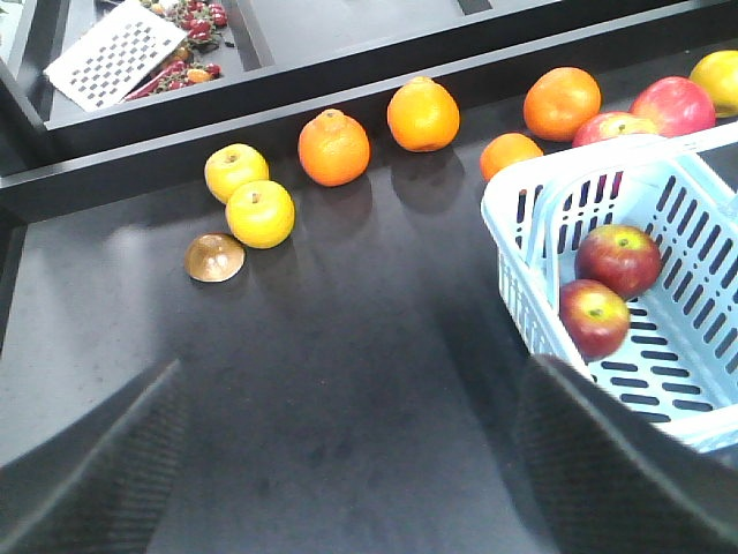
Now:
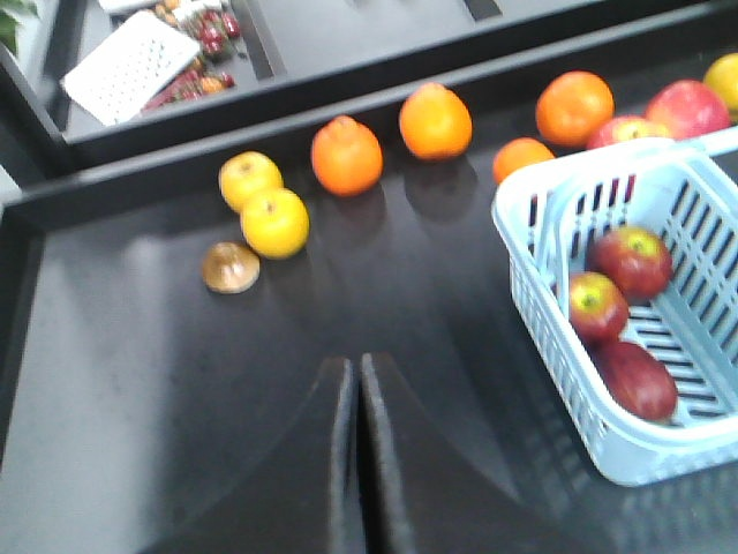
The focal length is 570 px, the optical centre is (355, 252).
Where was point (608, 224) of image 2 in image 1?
[594, 219]
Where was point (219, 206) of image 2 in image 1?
[205, 196]
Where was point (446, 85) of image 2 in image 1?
[435, 79]
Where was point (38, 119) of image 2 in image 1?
[20, 108]
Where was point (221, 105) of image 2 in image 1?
[208, 96]
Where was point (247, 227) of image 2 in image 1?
[232, 218]
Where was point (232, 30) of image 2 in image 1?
[219, 20]
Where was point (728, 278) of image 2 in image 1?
[712, 271]
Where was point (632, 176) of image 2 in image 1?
[619, 172]
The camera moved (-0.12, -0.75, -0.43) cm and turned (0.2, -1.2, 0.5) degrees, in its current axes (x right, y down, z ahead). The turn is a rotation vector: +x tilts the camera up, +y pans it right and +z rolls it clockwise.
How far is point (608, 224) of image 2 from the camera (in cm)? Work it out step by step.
In image 1: (594, 219)
Lens distortion: small
Without the rotation = (594, 219) rotated by (-0.2, 1.2, -0.5) degrees = (608, 219)
Shift in y = 219 − 224 = -5 px, too small to triangulate
Depth by eye ≈ 58.9 cm
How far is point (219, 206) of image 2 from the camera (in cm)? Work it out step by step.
In image 1: (205, 196)
Lens distortion: small
Without the rotation = (205, 196) rotated by (-0.2, 1.2, -0.5) degrees = (217, 200)
Shift in y = 200 − 206 = -6 px, too small to triangulate
Depth by eye ≈ 79.4 cm
